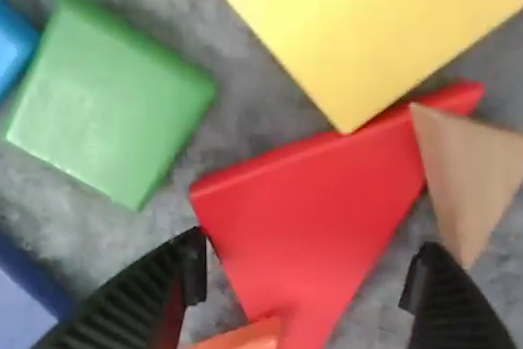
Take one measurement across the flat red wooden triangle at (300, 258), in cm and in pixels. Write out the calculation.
Physical span: about 5.1 cm
Endpoints: (235, 291), (412, 202)
Span in the image = sqrt((412 - 235)^2 + (291 - 202)^2) = 198 px
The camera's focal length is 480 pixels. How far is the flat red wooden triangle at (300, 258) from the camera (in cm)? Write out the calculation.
Distance = focal length * physical span / span in the image = 480 * 5.1 / 198 = 12.4 cm
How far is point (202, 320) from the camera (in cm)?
14.2
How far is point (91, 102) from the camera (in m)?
0.105
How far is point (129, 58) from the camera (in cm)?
10.1
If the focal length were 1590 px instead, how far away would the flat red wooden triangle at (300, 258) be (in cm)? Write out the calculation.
Distance = focal length * physical span / span in the image = 1590 * 5.1 / 198 = 41.0 cm
